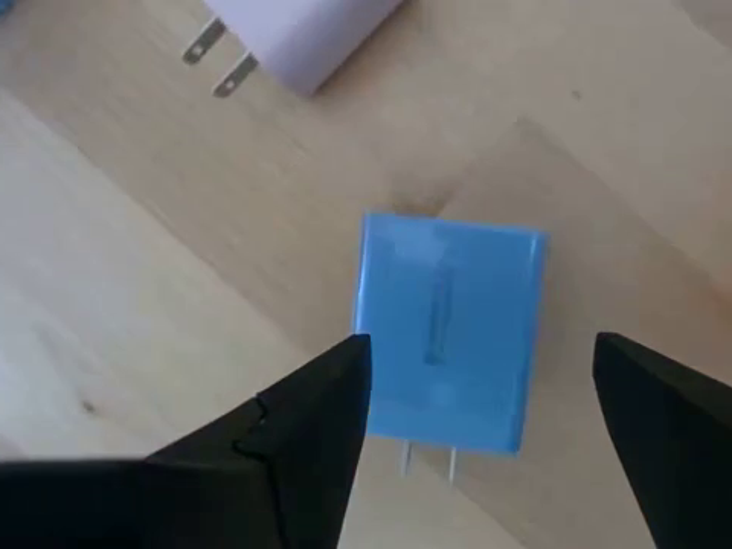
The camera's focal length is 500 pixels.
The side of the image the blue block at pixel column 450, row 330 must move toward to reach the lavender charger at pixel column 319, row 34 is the left.
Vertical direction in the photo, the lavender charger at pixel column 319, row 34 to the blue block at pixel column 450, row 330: down.
